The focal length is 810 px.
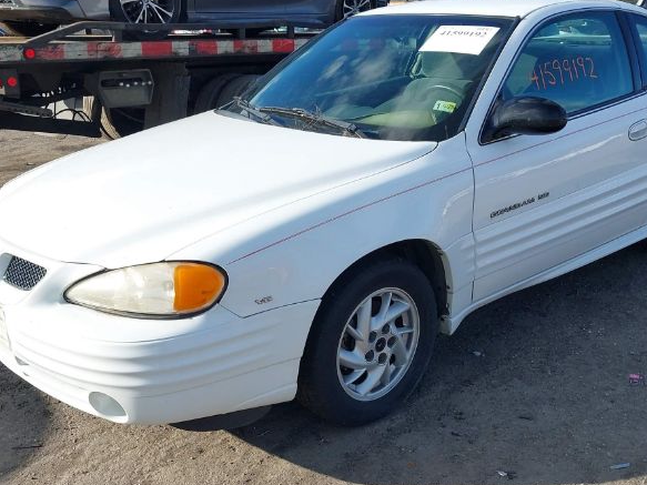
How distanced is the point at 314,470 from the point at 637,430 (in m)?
1.38

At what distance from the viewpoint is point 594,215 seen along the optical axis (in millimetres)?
4255

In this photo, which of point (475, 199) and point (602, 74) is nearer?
point (475, 199)

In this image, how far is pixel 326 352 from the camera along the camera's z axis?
10.2 ft

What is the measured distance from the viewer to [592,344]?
420 centimetres

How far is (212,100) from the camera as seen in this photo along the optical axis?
293 inches

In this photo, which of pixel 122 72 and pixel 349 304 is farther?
pixel 122 72

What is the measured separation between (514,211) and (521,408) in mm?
909

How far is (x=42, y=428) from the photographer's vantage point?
11.5 feet

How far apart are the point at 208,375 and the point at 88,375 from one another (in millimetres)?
409

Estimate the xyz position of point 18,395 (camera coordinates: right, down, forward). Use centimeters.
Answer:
(-141, 71, 376)

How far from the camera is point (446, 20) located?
4233mm

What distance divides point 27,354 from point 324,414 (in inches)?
45.7

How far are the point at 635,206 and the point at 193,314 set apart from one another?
2.88 metres

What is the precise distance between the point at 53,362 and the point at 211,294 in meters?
0.63

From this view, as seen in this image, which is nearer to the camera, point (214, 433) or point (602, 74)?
point (214, 433)

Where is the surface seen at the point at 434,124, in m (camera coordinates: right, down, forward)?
(0.49, -0.52, 3.63)

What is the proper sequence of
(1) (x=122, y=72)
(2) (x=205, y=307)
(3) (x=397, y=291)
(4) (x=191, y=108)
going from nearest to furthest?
(2) (x=205, y=307) < (3) (x=397, y=291) < (1) (x=122, y=72) < (4) (x=191, y=108)

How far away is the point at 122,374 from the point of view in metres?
2.74

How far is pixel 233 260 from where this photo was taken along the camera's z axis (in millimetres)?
2800

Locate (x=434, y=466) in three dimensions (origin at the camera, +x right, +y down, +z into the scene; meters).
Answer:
(0.44, 0.88, 3.15)

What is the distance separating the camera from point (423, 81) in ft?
12.8

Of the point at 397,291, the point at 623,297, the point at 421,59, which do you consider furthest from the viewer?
the point at 623,297
